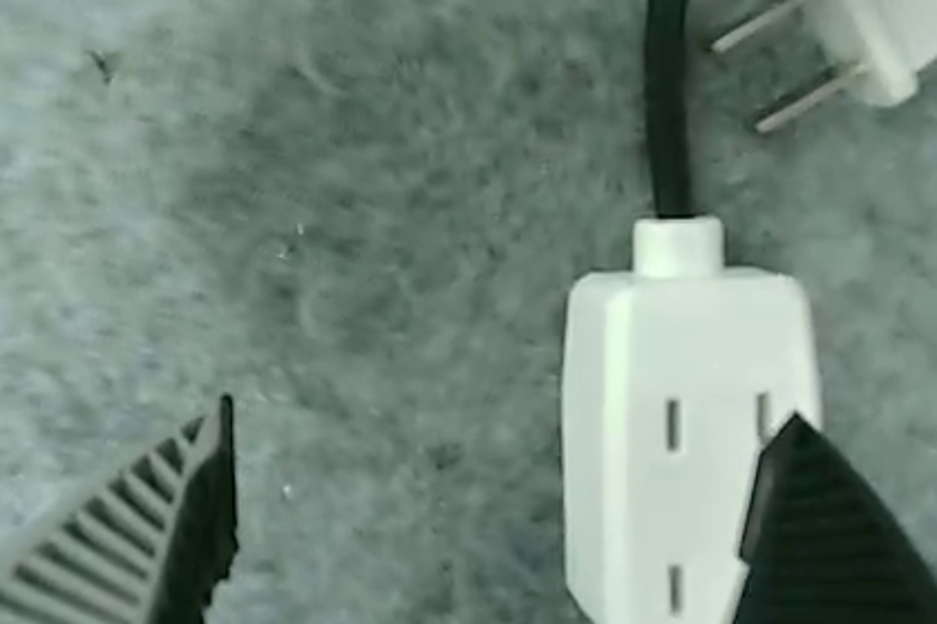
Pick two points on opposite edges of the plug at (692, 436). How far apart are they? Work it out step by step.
Real span ≈ 2.3 cm
Opposite edges: (562, 436), (770, 436)
Span in pixels = 770 − 562 = 208 px
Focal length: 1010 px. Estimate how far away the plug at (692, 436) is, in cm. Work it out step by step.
Depth = focal length × real span / span in pixels = 1010 × 2.3 / 208 = 11.2 cm
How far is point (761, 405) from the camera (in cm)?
10.9
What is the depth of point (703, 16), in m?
0.113
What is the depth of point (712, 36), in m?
0.113
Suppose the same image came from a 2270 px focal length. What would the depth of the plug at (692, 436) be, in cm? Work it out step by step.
Depth = focal length × real span / span in pixels = 2270 × 2.3 / 208 = 25.1 cm
